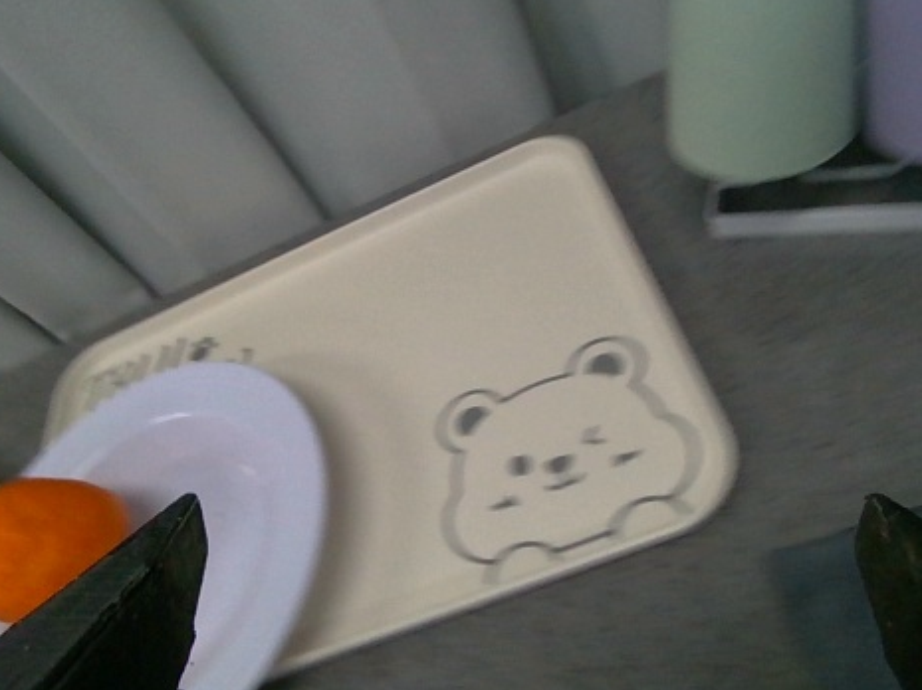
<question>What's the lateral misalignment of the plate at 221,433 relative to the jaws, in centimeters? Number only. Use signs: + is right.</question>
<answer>-13.9</answer>
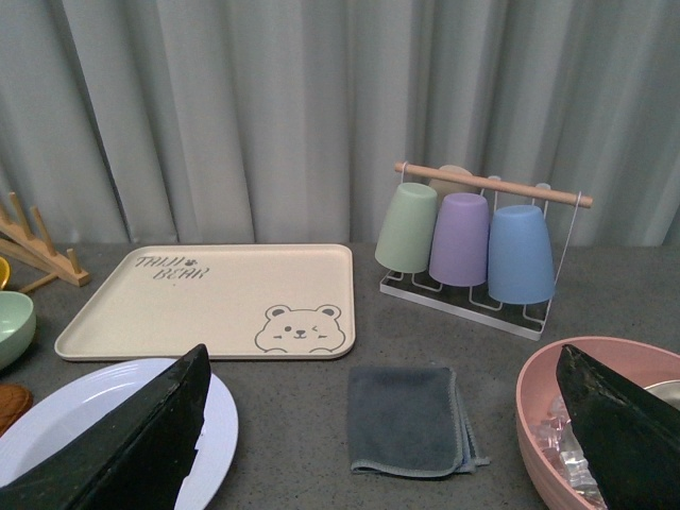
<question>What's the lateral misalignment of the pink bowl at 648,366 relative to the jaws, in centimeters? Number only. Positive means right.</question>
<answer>28.1</answer>
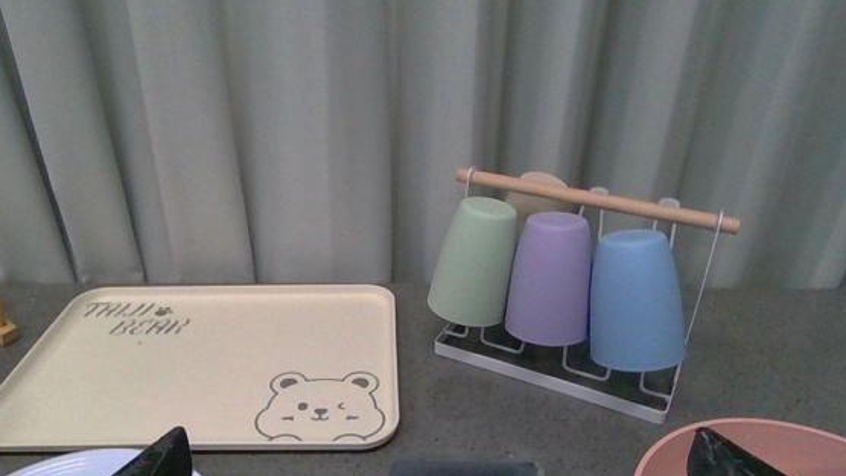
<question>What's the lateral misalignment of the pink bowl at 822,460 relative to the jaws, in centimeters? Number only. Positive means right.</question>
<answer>28.1</answer>
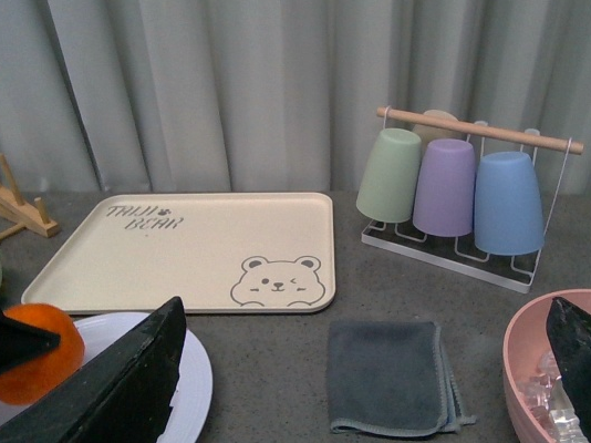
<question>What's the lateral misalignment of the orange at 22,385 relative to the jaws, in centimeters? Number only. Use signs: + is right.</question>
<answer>-25.0</answer>
